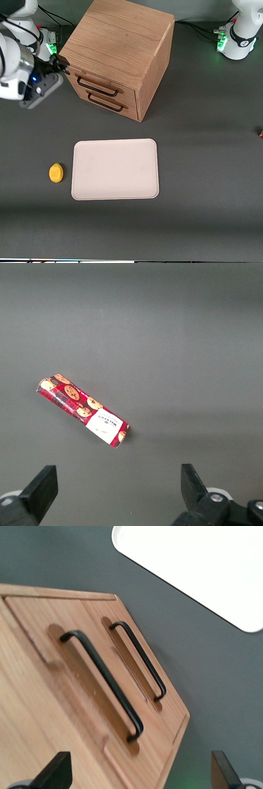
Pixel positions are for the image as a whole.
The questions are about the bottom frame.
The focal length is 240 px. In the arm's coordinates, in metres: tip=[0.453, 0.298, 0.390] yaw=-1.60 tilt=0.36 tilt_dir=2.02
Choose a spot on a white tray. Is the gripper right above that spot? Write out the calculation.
White tray: at (231, 570)
Going straight down, the gripper lands at: (208, 647)
Gap right in the image ~ 0.038 m
Gap up in the image ~ 0.156 m
Image right, in the arm's axes = (cos(yaw), sin(yaw)) = (cos(-1.60), sin(-1.60)) = (-0.029, -1.000)
Image up, in the arm's axes = (-sin(yaw), cos(yaw)) = (1.000, -0.029)
Move = gap right * image right + gap up * image up = 0.038 * (-0.029, -1.000) + 0.156 * (1.000, -0.029) = (0.155, -0.043) m
Goal = tip + move = (0.453, 0.298) + (0.155, -0.043) = (0.608, 0.255) m
Length of the move = sqrt(0.155**2 + (-0.043)**2) = 0.161 m
Lined up (within 0.02 m)? 0.161 >= 0.02, so no
